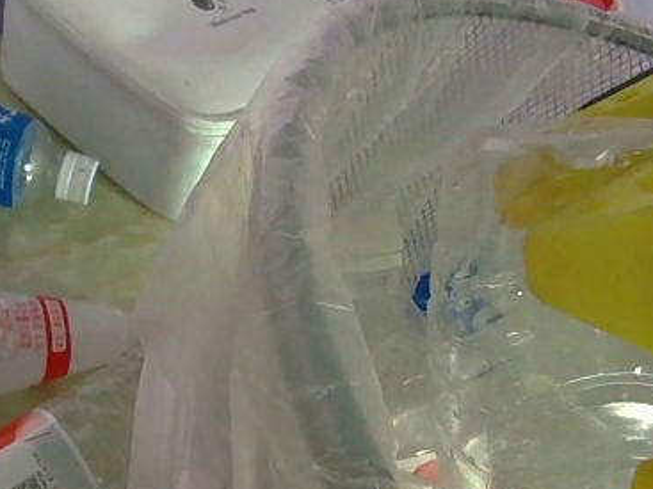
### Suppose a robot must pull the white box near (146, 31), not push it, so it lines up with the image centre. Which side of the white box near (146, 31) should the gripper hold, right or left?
right

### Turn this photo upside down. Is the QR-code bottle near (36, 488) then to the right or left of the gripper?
right

